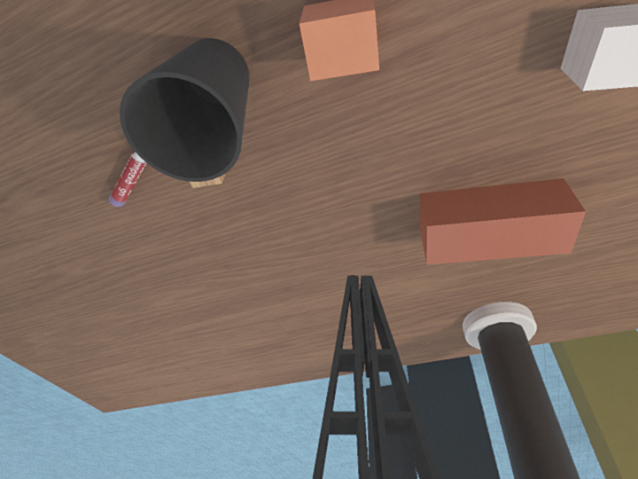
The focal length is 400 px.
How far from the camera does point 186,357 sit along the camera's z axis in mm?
657

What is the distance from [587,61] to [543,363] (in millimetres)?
1914

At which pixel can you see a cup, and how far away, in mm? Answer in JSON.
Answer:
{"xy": [189, 113], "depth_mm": 325}

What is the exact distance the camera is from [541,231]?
0.368m

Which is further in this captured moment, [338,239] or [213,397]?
[213,397]

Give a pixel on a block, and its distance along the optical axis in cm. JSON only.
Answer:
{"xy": [339, 38], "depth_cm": 26.9}

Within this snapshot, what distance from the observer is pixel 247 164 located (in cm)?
39.2

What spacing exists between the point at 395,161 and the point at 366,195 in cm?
4.8

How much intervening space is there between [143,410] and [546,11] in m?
2.737

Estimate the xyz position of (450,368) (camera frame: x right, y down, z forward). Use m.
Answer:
(0.593, 0.581, 1.813)

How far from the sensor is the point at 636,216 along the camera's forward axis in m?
0.414

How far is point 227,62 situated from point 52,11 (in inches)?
5.77

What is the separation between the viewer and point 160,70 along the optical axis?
0.238 m

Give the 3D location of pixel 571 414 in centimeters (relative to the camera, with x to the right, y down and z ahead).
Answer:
(138.3, 95.7, 219.9)

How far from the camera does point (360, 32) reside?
0.871 feet

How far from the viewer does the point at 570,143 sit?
360mm

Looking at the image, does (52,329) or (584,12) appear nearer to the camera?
(584,12)

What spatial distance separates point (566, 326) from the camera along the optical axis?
0.550m

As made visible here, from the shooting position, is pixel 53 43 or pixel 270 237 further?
pixel 270 237

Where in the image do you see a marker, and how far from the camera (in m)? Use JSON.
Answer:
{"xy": [127, 180], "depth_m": 0.394}
